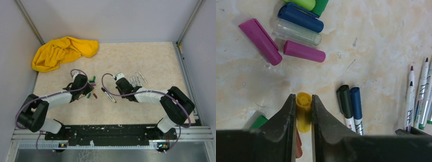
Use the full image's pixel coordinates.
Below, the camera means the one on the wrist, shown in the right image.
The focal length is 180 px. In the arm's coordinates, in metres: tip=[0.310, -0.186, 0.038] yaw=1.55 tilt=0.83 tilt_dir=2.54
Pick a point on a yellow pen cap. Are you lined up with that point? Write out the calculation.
Yellow pen cap: pixel (304, 107)
Where the gripper would land if lowered straight down: (290, 92)
Gap right in the picture ≈ -0.011 m, after correcting for the viewing angle (in raw pixels, the point is right of the landing spot)
Gap up in the picture ≈ 0.001 m
Picture right, in the arm's axes = (cos(yaw), sin(yaw)) = (cos(1.55), sin(1.55)) = (0.021, 1.000)
Picture up, in the arm's axes = (-sin(yaw), cos(yaw)) = (-1.000, 0.021)
Move = gap right * picture right + gap up * picture up = -0.011 * (0.021, 1.000) + 0.001 * (-1.000, 0.021) = (-0.001, -0.011) m
New position = tip + move = (0.310, -0.186) + (-0.001, -0.011) = (0.309, -0.197) m
Distance to move = sqrt((-0.001)^2 + (-0.011)^2) = 0.011 m
Lined up (within 0.02 m)? 0.011 < 0.02, so yes
